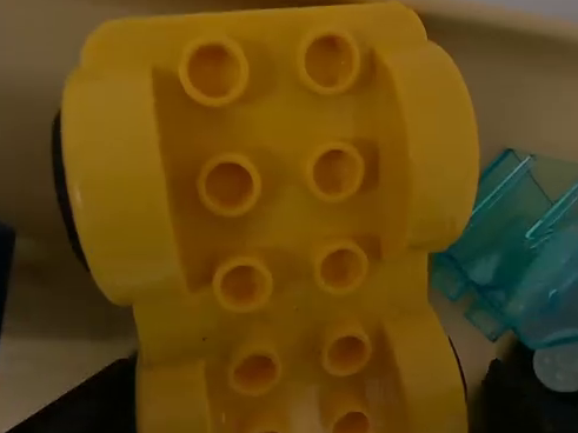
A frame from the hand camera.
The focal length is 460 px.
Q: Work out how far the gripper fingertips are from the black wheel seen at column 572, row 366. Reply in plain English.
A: About 5.8 cm.
